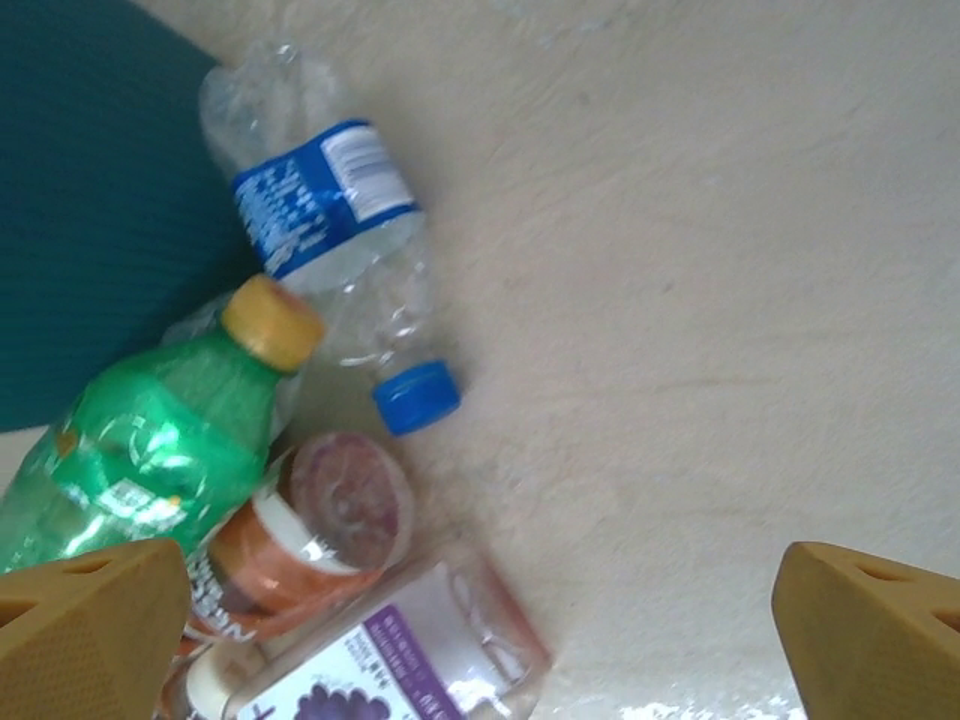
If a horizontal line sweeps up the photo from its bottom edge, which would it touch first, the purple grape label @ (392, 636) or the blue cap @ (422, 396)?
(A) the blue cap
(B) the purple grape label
(B) the purple grape label

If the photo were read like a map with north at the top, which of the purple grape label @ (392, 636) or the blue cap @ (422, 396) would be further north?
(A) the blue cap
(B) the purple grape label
(A) the blue cap

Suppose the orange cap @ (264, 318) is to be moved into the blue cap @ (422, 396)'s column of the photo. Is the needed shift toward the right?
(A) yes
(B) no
(A) yes

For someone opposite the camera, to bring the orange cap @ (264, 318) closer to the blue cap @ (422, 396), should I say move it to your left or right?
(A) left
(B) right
(A) left

